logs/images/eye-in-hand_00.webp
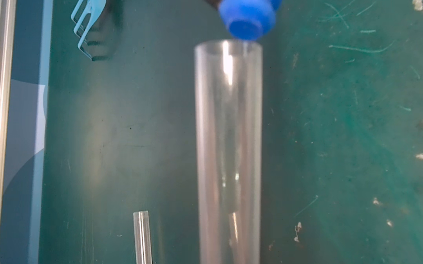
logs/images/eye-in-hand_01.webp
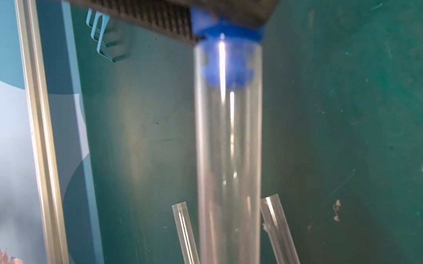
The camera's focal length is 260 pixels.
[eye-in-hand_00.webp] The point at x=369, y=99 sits 146 millimeters from the camera.
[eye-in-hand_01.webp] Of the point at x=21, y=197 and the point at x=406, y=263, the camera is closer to the point at x=406, y=263.
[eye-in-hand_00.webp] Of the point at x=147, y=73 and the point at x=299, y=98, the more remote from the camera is the point at x=147, y=73.
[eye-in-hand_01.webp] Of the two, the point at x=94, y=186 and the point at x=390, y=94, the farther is the point at x=94, y=186.
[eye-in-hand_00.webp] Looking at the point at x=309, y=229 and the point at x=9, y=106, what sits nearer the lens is the point at x=309, y=229.
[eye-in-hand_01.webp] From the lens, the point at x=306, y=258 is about 168 millimeters away.
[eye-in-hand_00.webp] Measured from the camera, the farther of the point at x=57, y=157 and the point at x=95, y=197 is the point at x=57, y=157.
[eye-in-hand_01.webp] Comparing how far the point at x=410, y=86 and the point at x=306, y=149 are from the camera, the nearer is the point at x=410, y=86.
